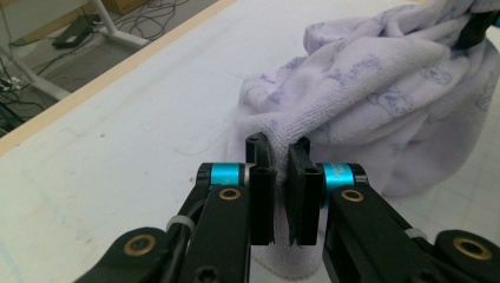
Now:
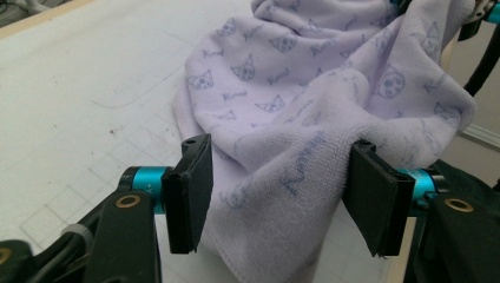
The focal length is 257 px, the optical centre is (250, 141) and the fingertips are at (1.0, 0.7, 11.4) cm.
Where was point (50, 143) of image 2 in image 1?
[143, 190]
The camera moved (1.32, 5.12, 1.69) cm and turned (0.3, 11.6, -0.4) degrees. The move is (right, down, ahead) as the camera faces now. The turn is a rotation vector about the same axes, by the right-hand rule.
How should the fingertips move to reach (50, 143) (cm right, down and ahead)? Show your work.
Same point in image 1: (143, 190)
Lens distortion: small
With the camera's turn undone = (143, 190) rotated by (-0.3, -11.6, 0.4) degrees = (75, 196)
Disparity in y = 196 - 143 = 53 px
Pixels from centre = 196 - 141 = 55 px
Depth = (focal length · move down - pixels from centre · move ahead) / disparity = (257 · 5.12 - 55 · 1.69) / 53 = (1315.84 - 92.95) / 53 = 1222.89 / 53 = 23.1 cm
Right of the camera ≈ -18.2 cm
Down from the camera ≈ 0.1 cm
From the fingertips = (right, down, depth) - fingertips = (-18.2, 0.1, 23.1) - (1.0, 0.7, 11.4) = (-19.2, -0.6, 11.7) cm
Between the fingers? no
